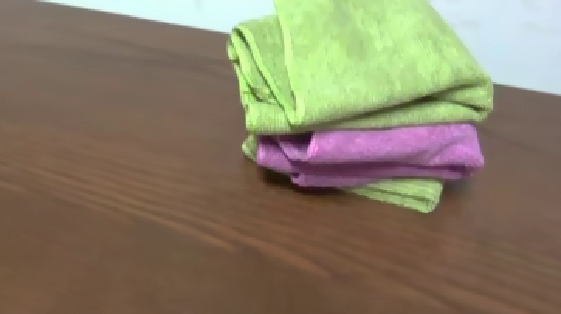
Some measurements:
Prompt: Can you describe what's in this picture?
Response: A small stack of folded green and purple cloths sits on a dark brown wood-grain surface, with a pale background behind it.

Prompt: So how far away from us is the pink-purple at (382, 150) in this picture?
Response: Approximately 33.6 cm

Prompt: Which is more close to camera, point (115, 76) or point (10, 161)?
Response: Point (10, 161)

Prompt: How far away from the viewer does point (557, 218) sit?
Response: Approximately 39.8 cm

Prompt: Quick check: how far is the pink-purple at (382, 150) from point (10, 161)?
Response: Approximately 28.1 cm

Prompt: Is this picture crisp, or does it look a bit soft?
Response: It looks a bit soft, with fine details slightly blurred.

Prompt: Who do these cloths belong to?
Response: I can't tell who owns them from the photo.

